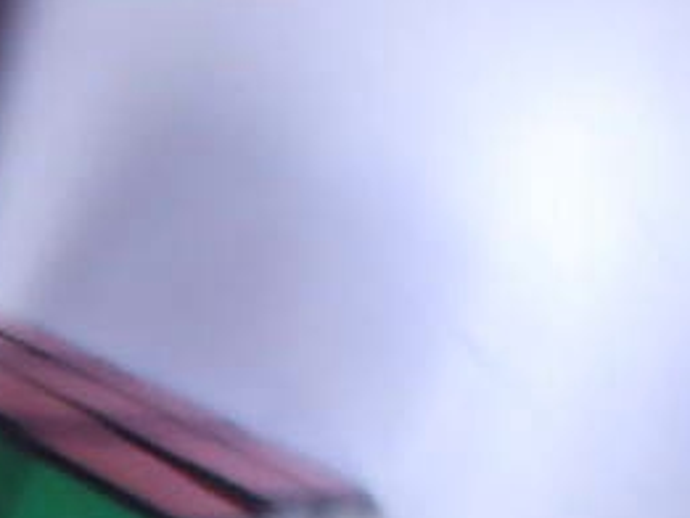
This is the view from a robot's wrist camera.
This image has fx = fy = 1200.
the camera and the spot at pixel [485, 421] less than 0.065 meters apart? No.
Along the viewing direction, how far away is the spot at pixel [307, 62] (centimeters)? 17
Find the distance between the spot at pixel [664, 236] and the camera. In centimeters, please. 15
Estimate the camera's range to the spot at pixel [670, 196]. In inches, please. 6
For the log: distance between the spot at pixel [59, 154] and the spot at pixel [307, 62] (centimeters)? 4
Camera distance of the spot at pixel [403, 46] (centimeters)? 17
